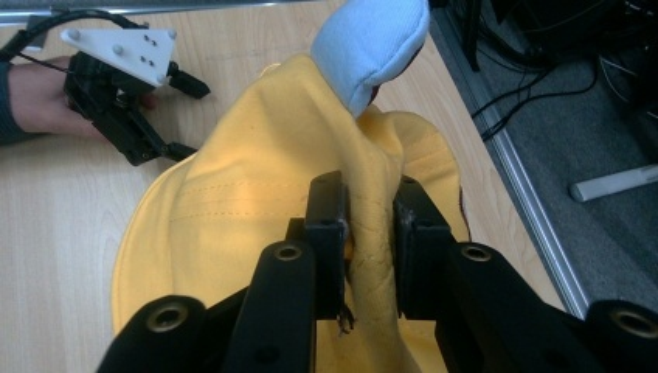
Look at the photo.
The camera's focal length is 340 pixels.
Prompt: The spot at x=649, y=123 or the spot at x=624, y=229, which one's closer?
Response: spot at x=624, y=229

Prompt: Camera distance of the spot at x=396, y=278? Give it in mm.
Response: 84

Prompt: Has the spot at x=581, y=44 got more than 2100 mm of space between it and the camera? Yes or no?
Response: no

Prompt: Between the spot at x=396, y=278 and the spot at x=387, y=100, what's the distance? Give it in mm.
Response: 412

Prompt: Checking: how far is the spot at x=387, y=100 from my camera right now? Give it in mm.
Response: 466

Prompt: ok so the spot at x=570, y=235 and the spot at x=17, y=25, which one is further away from the camera in this shot
Response: spot at x=570, y=235

Prompt: Give an estimate of the distance between the spot at x=581, y=44 and the spot at x=624, y=229. Give it in mm.
Response: 800

Prompt: Distance between the spot at x=570, y=235 and the spot at x=17, y=25 please
Give it in mm.
Response: 1513

